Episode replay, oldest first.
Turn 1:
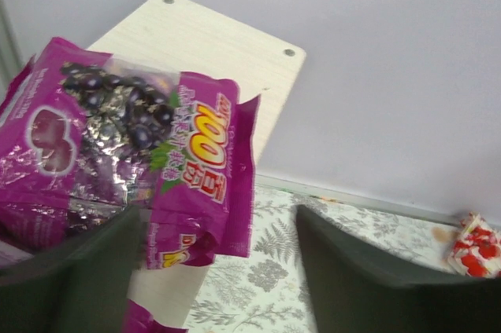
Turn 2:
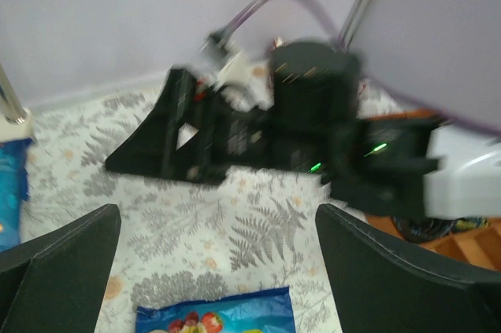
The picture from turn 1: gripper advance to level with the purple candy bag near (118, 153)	44 mm
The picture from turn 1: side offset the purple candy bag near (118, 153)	left: 57 mm
